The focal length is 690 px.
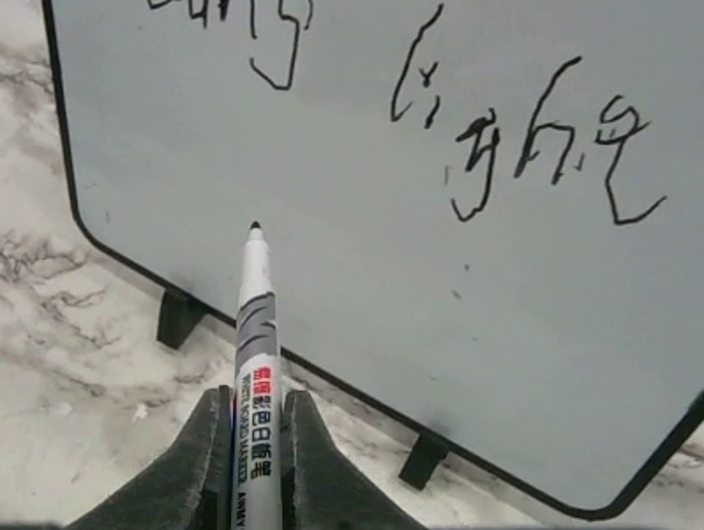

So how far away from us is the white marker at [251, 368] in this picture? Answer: 14.5 cm
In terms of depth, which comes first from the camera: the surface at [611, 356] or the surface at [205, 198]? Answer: The surface at [611, 356]
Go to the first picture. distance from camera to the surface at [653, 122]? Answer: 19.5 cm
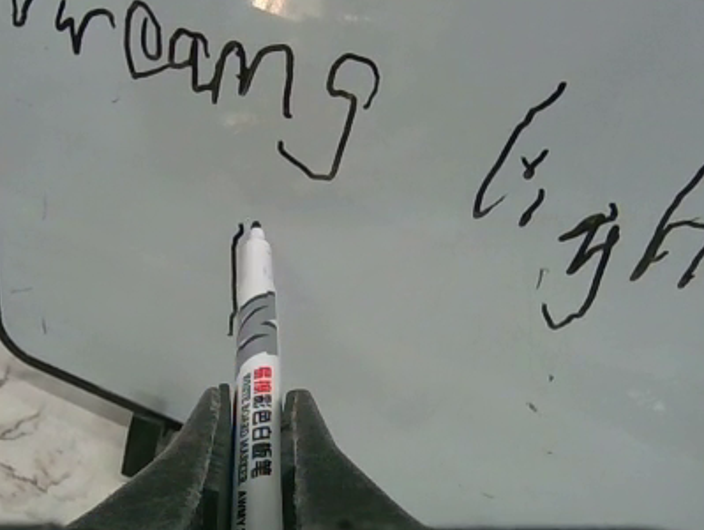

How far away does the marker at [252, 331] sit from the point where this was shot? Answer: 15.6 cm
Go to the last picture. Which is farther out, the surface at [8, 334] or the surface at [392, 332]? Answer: The surface at [8, 334]
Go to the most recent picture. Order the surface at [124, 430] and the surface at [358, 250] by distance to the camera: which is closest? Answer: The surface at [358, 250]
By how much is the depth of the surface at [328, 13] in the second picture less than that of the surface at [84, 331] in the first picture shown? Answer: 18.2 cm
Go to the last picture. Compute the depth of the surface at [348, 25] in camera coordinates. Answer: 17.6 cm
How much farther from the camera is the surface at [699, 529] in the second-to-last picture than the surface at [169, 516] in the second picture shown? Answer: 22.5 cm
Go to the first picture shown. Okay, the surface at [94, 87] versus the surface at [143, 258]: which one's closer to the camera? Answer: The surface at [94, 87]
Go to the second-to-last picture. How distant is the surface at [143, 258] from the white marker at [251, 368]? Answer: 22.3 cm
